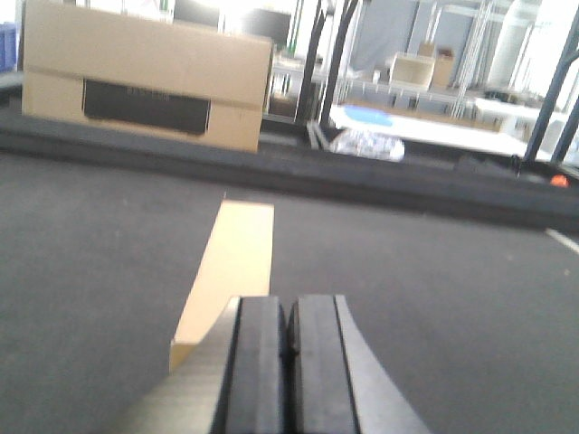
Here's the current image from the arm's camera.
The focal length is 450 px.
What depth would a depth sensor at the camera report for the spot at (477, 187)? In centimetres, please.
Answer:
Approximately 98.1 centimetres.
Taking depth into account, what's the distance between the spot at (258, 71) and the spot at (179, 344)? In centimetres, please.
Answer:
Roughly 74.0 centimetres.
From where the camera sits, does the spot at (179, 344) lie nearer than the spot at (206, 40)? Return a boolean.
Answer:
True
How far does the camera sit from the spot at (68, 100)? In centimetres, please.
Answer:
The camera is 91.1 centimetres from the spot at (68, 100).
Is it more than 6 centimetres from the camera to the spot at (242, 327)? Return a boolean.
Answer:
True
